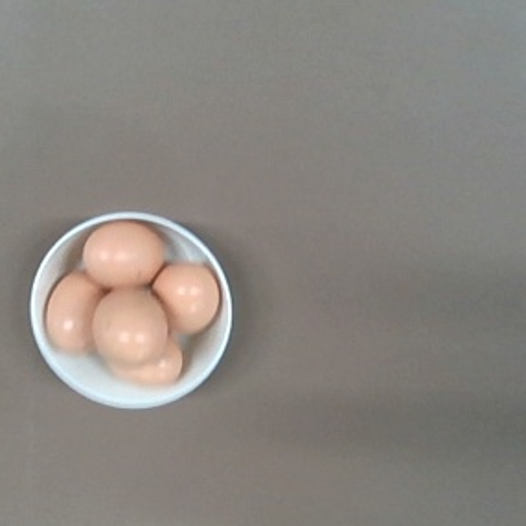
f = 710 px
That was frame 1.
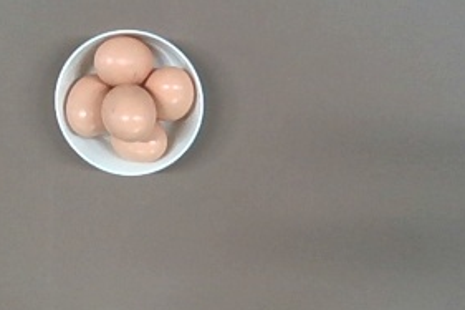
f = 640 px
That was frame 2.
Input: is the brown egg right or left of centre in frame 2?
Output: left
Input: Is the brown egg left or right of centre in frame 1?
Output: left
